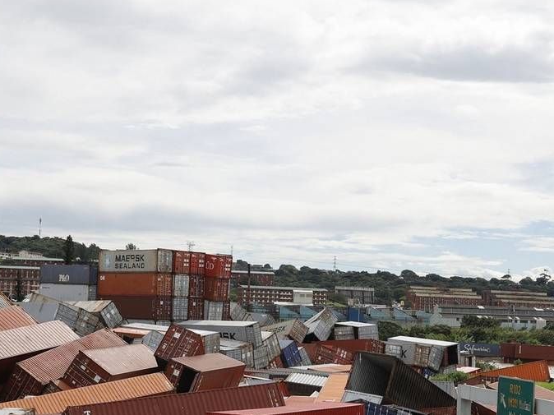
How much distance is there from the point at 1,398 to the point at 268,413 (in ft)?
56.0

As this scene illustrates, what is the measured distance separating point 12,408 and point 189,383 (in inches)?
336

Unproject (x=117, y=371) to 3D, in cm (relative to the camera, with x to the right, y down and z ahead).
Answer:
(-729, 754, 3969)

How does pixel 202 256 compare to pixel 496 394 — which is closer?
pixel 496 394

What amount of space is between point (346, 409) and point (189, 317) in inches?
1791

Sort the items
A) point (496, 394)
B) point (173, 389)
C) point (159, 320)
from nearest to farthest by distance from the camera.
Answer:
point (496, 394), point (173, 389), point (159, 320)

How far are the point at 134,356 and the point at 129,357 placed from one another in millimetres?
487

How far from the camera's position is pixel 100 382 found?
38.8 m

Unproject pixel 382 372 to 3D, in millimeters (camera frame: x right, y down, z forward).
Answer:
(5151, 8064, 41213)

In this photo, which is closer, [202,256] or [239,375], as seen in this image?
[239,375]

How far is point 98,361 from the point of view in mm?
39593

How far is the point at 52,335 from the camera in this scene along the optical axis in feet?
147

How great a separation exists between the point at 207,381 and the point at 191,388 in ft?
3.03

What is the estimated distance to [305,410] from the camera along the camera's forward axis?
30768 millimetres

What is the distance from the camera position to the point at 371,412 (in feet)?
118

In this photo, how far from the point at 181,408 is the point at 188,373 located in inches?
238

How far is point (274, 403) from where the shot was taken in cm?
3629

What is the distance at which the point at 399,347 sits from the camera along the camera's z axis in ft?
223

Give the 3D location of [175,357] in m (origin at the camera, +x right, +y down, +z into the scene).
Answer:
(-5.12, 7.69, 43.83)

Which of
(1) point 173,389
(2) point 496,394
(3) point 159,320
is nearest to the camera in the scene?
(2) point 496,394

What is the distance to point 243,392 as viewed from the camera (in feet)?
118

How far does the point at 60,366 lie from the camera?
40842 millimetres

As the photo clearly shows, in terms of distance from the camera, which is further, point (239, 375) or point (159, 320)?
point (159, 320)
